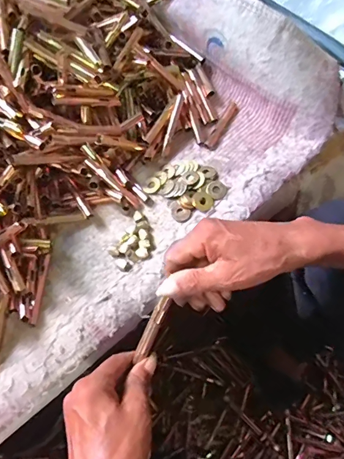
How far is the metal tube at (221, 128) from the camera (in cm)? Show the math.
Edge pixels: (236, 103), (207, 148)
Physical size ≈ 7.4 cm
Size in pixels = √((236 - 207)² + (148 - 103)²) = 54 px
Focal length ≈ 380 px
Distance from the camera = focal length · physical size / size in pixels = 380 · 7.4 / 54 = 52.1 cm
